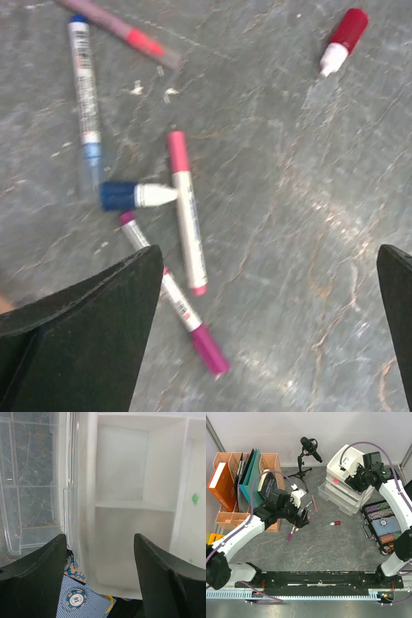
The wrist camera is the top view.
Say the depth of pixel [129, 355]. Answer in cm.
12.1cm

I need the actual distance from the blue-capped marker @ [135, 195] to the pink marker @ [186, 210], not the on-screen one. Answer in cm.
3.8cm

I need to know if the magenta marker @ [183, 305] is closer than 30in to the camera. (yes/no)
Yes

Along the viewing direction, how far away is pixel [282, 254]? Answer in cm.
29.2cm

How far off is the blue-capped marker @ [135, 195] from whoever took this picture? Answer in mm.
275mm

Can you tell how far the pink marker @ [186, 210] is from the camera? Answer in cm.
28.2cm

